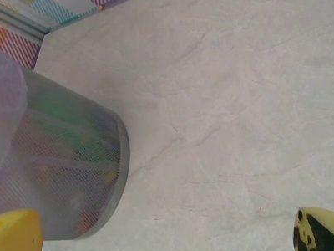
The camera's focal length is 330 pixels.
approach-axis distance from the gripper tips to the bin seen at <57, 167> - 9.4 inches
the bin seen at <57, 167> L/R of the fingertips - Left
